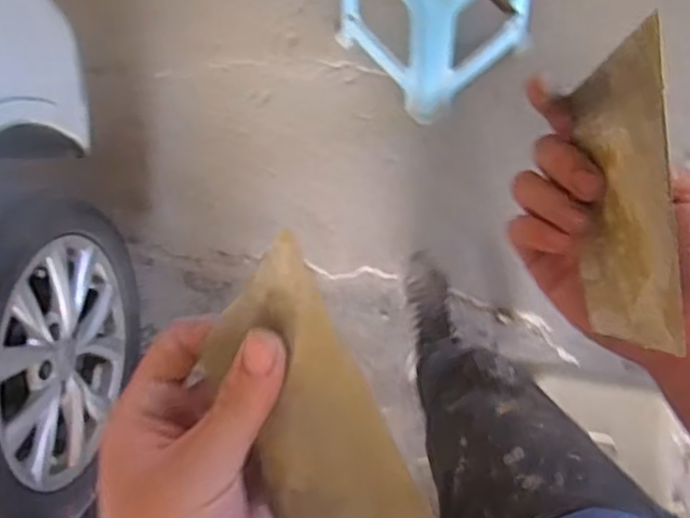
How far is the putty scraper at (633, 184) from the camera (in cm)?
31.3
